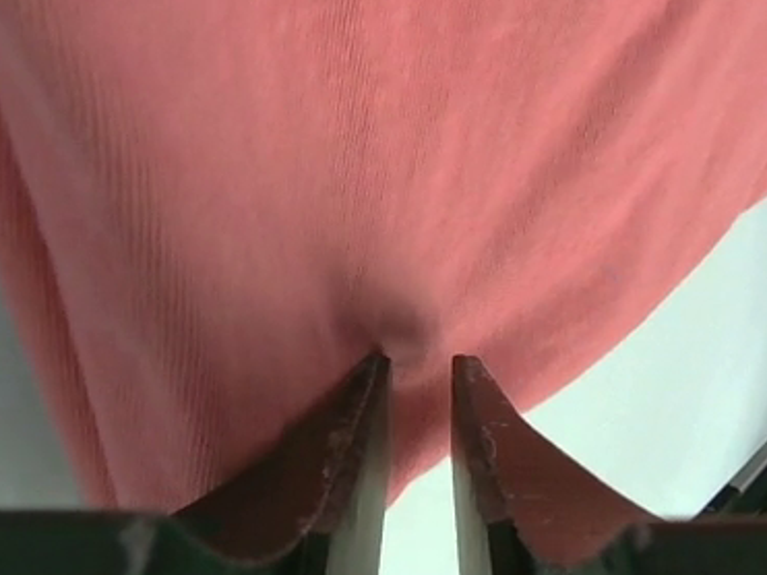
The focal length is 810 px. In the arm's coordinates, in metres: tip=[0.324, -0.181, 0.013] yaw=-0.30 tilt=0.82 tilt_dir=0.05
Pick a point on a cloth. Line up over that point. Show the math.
Cloth: at (321, 69)
Going straight down, the gripper lands at: (409, 372)
Error right in the image: about -0.017 m
Error up in the image: about 0.064 m
Image right, in the arm's axes = (cos(yaw), sin(yaw)) = (cos(-0.30), sin(-0.30)) = (0.955, -0.296)
Image up, in the arm's axes = (-sin(yaw), cos(yaw)) = (0.296, 0.955)
Move = error right * image right + error up * image up = -0.017 * (0.955, -0.296) + 0.064 * (0.296, 0.955) = (0.003, 0.066) m
New position = tip + move = (0.324, -0.181) + (0.003, 0.066) = (0.327, -0.115) m
Length of the move = sqrt(0.003^2 + 0.066^2) = 0.066 m
Lined up before moving (within 0.02 m)? 0.066 >= 0.02, so no
